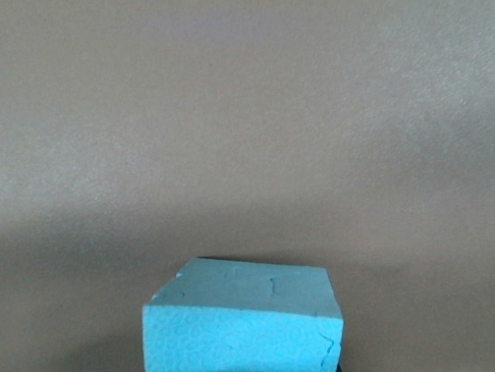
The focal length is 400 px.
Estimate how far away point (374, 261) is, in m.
0.169
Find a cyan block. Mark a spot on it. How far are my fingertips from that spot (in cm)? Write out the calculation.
Where the fingertips would meet: pixel (247, 354), depth ~ 16.4 cm
Cyan block: pixel (242, 336), depth ~ 11.6 cm
Ahead = object depth - fingertip depth = 11.6 - 16.4 = -4.8 cm
Right of the fingertips ~ 0.2 cm
Down from the fingertips ~ -2.3 cm
Total distance = sqrt(ahead**2 + right**2 + down**2) = sqrt((-4.8)**2 + 0.2**2 + (-2.3)**2) = 5.3 cm
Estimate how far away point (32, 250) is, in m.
0.181
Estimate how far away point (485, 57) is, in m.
0.156
